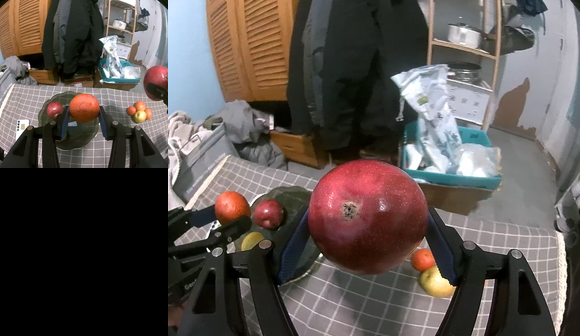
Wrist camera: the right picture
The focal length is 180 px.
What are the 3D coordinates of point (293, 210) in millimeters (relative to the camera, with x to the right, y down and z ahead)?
(-197, 107, 403)

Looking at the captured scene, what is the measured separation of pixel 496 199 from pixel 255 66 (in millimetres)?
1475

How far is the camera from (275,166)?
92.3 cm

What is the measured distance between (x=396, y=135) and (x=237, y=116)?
0.775 m

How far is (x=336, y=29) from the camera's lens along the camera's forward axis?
0.412 metres

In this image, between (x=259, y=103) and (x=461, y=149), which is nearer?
(x=461, y=149)

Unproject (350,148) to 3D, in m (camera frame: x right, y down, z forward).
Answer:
(-0.125, -0.100, 0.920)

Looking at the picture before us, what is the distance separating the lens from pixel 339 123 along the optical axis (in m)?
0.589

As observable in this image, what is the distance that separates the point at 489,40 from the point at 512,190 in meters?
0.873

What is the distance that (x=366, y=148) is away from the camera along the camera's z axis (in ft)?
3.137

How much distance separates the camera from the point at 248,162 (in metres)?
0.495

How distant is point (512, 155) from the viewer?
1119 millimetres

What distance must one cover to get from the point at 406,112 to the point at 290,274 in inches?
24.38

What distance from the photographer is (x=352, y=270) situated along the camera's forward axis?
0.280ft

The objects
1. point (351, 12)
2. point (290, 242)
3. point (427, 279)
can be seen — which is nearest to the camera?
point (290, 242)

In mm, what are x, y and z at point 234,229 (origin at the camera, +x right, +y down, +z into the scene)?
(-133, 60, 125)

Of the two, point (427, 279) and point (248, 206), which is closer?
point (248, 206)

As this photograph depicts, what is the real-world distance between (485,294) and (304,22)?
0.923 meters

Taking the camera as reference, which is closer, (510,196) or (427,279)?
(427,279)

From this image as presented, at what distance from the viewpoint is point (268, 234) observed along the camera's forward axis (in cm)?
34.5

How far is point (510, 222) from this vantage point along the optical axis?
72.6 cm

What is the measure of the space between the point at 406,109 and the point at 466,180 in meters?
0.315

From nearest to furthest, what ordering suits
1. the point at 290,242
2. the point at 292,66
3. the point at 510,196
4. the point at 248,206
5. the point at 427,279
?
the point at 290,242
the point at 248,206
the point at 427,279
the point at 292,66
the point at 510,196
